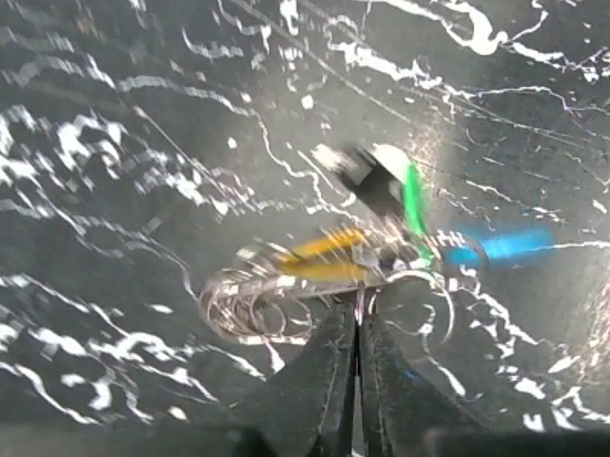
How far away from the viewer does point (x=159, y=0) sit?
approximately 37.0cm
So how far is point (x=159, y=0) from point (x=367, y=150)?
approximately 15.7cm
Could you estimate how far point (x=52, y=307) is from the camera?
approximately 36.9cm
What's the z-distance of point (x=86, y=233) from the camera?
approximately 36.8cm
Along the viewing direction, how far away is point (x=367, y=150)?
approximately 32.8cm
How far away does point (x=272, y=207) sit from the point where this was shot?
approximately 33.9cm
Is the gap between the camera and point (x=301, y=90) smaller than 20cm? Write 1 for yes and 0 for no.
0
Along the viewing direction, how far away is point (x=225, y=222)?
approximately 34.5cm
